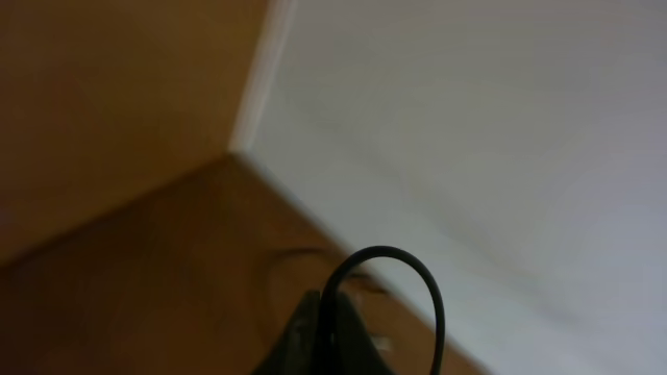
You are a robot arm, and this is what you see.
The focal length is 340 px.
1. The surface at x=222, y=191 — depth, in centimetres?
41.9 centimetres.
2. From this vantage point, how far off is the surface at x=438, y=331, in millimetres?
418 millimetres.
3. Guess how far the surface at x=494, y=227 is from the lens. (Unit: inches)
13.0 inches.
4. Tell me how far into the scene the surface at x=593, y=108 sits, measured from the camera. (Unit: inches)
9.8 inches.
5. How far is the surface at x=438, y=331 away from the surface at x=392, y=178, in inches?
8.1 inches.
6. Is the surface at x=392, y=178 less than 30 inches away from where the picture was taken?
Yes.
